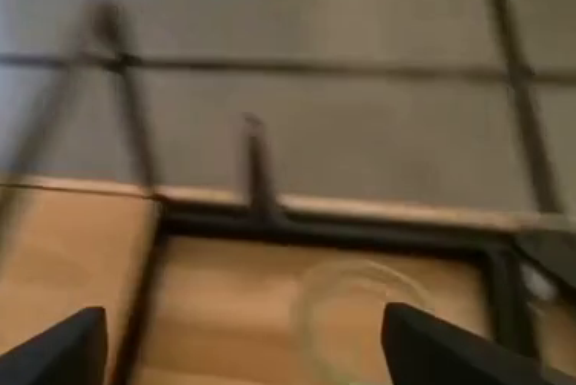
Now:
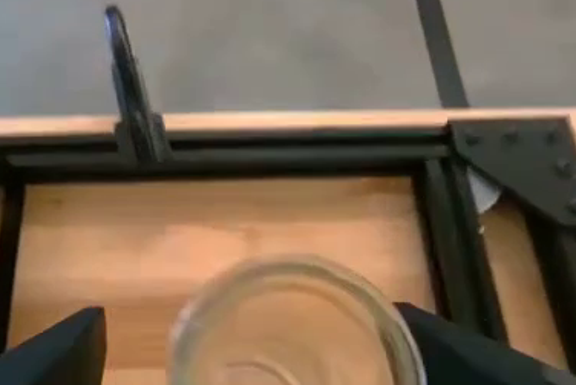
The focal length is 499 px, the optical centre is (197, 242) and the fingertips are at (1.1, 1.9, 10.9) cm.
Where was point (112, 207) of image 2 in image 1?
[238, 260]
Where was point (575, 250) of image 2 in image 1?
out of view
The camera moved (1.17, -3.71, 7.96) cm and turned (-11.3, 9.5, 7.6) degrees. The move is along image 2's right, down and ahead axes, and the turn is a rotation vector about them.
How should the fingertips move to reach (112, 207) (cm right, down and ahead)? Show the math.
In image 1: (238, 260)
Lens distortion: small
Corrected for the turn = (238, 260) rotated by (11.3, -9.5, -7.6) degrees = (150, 161)
Disparity in y = 161 - 207 = -46 px
Pixels from centre = 161 - 242 = -81 px
Depth = (focal length × move down - pixels from centre × move ahead) / disparity = (499 × (-3.71) - (-81) × 7.96) / (-46) = (-1851.29 - (-644.76)) / (-46) = -1206.53 / (-46) = 26.2 cm
Right of the camera = (x - centre x) × depth / focal length = (112 - 197) × 26.2 / 499 = -4.5 cm
Down from the camera = (y - centre y) × depth / focal length = (207 - 242) × 26.2 / 499 = -1.8 cm
From the fingertips = (right, down, depth) - fingertips = (-4.5, -1.8, 26.2) - (1.1, 1.9, 10.9) = (-5.6, -3.7, 15.3) cm
Would closing now pinch that exact spot? no
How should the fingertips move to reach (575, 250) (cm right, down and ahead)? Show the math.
In image 1: out of view, so can't triangulate
Estimated depth ≈ 22.5 cm
Right of the camera ≈ 17.2 cm
Down from the camera ≈ 0.4 cm
From the fingertips = (right, down, depth) - fingertips = (17.2, 0.4, 22.5) - (1.1, 1.9, 10.9) = (16.1, -1.5, 11.6) cm
Would closing now pinch that exact spot? no
